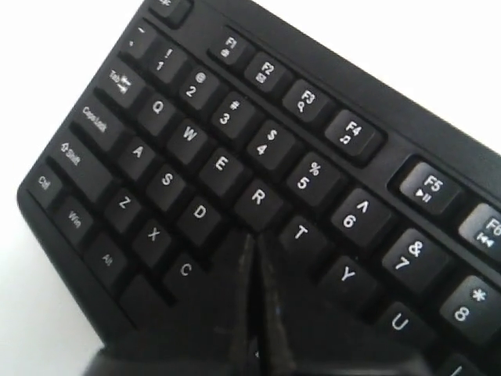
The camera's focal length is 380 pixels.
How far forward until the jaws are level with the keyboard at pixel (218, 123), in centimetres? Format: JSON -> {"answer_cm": 4.1}
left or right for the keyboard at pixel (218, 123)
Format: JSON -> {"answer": "left"}
